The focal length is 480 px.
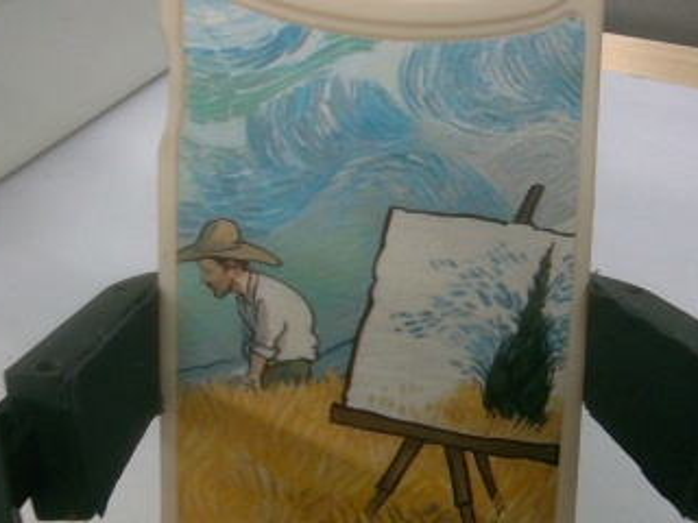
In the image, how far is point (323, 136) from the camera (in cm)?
7.3

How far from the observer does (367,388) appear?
0.075 meters

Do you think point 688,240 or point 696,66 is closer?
point 688,240

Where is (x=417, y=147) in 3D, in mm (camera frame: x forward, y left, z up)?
(73, -10, 18)

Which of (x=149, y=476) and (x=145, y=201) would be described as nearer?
(x=149, y=476)

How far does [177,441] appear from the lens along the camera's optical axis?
78 millimetres

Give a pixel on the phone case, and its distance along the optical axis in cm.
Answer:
(378, 271), 7.4 cm

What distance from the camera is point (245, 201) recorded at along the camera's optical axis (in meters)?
0.074

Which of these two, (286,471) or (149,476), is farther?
(149,476)

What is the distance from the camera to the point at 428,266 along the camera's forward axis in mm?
74

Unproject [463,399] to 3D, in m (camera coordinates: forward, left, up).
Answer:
(0.076, -0.018, -0.022)

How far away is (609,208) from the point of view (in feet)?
0.836

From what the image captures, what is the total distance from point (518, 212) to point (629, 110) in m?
0.288

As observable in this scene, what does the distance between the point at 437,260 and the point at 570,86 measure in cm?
3.5

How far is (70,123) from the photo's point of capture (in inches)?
12.44

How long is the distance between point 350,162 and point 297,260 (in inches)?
0.68

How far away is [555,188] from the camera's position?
0.248ft

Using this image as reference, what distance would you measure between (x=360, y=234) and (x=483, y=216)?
0.019 metres
